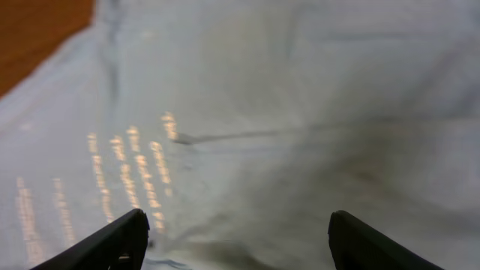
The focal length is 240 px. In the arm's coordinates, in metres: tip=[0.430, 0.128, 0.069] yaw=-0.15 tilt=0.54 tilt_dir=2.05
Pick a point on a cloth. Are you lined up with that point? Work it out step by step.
Cloth: pixel (238, 115)
Spot straight below the gripper: (275, 184)
Gap right in the image ≈ -0.028 m
Gap up in the image ≈ 0.048 m
Image right, in the arm's axes = (cos(yaw), sin(yaw)) = (cos(-0.15), sin(-0.15)) = (0.989, -0.149)
Image up, in the arm's axes = (-sin(yaw), cos(yaw)) = (0.149, 0.989)
Move = gap right × image right + gap up × image up = -0.028 × (0.989, -0.149) + 0.048 × (0.149, 0.989) = (-0.021, 0.052) m
New position = tip + move = (0.430, 0.128) + (-0.021, 0.052) = (0.409, 0.180) m
Distance to move = √((-0.021)² + 0.052²) = 0.056 m
Lined up (within 0.02 m)? 0.056 ≥ 0.02, so no
